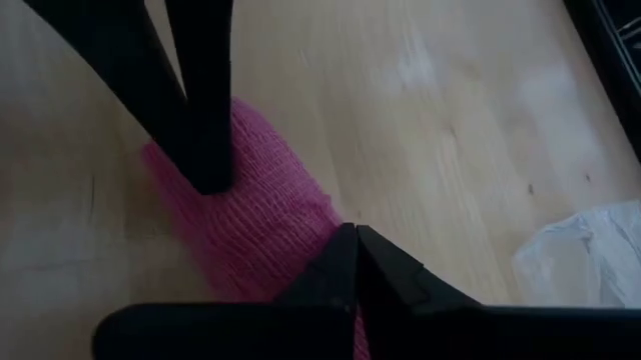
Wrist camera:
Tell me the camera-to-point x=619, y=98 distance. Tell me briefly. Approximately 0.295 m.
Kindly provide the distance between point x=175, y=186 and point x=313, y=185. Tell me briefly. Looks like 0.047 m.
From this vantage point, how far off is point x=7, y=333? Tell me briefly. Around 0.094 m.
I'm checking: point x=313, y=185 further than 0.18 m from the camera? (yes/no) No.
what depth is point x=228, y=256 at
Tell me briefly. Around 0.103 m.
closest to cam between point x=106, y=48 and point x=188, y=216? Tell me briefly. Should be point x=106, y=48.
